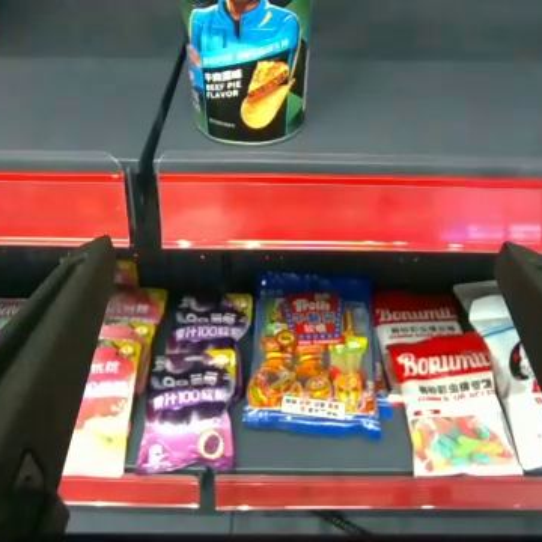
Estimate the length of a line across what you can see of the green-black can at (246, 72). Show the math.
Physical size ≈ 5.7 cm
Edge pixels: (190, 72), (306, 72)
Size in pixels = 306 - 190 = 116 px
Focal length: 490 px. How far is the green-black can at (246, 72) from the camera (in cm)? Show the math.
Depth = focal length · physical size / size in pixels = 490 · 5.7 / 116 = 24.1 cm
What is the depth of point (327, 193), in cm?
24.5
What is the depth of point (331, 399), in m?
0.558
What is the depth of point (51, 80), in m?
0.305
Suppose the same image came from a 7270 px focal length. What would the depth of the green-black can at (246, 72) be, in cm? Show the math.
Depth = focal length · physical size / size in pixels = 7270 · 5.7 / 116 = 357.2 cm
